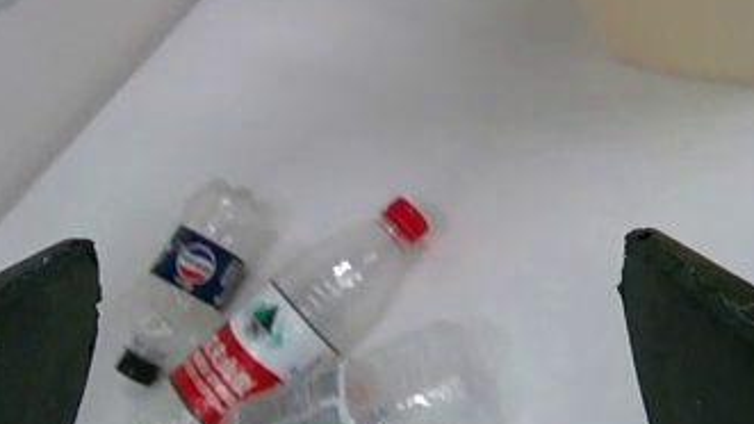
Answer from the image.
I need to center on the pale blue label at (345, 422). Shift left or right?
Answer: left
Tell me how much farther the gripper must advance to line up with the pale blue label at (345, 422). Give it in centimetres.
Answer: 11.3
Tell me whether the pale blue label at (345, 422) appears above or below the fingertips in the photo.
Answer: below
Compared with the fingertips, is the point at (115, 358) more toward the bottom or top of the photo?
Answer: bottom
